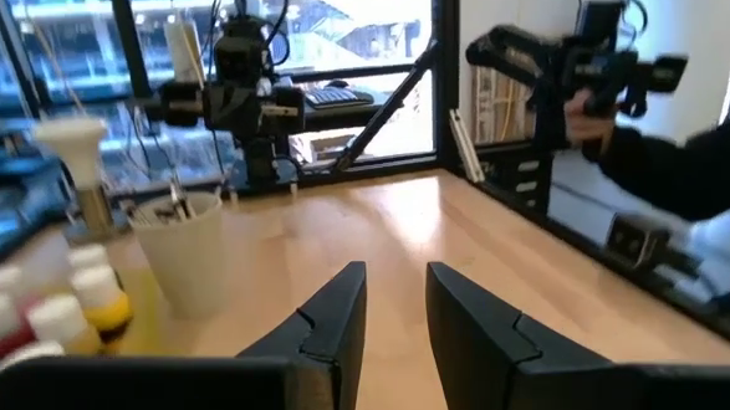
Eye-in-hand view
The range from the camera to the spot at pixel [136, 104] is 111.8cm.
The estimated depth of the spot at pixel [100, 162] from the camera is 60.9cm.
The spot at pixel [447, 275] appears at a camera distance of 9.6cm.
